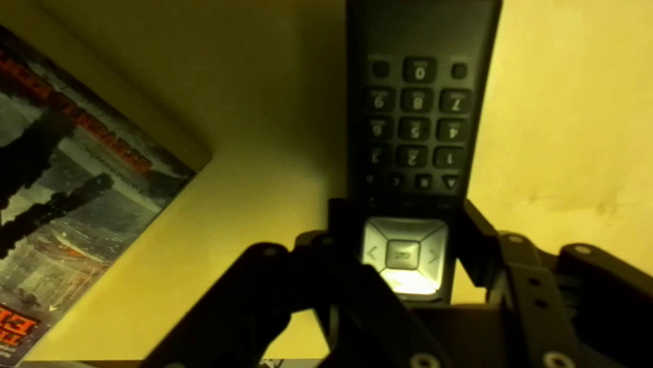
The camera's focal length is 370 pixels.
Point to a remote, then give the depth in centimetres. column 418, row 122, 13 centimeters
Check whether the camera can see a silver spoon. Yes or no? No.
